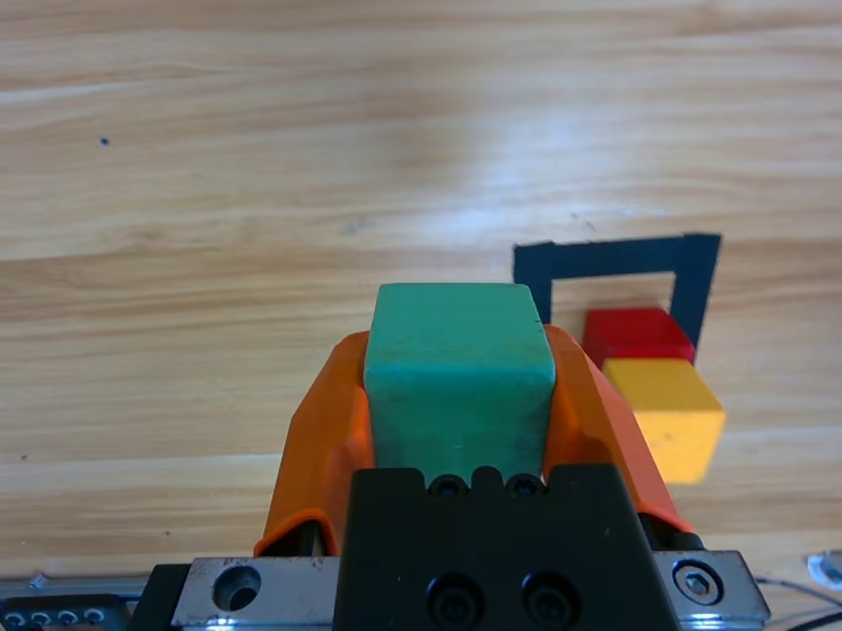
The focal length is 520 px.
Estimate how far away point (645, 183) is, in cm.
24.2
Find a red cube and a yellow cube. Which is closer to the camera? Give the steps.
Red cube: at (633, 334), depth ≈ 25.0 cm
Yellow cube: at (679, 414), depth ≈ 20.8 cm
Comparison: 20.8 < 25.0
Closer to the camera: yellow cube
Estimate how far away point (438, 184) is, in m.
0.244
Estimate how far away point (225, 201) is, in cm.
25.0
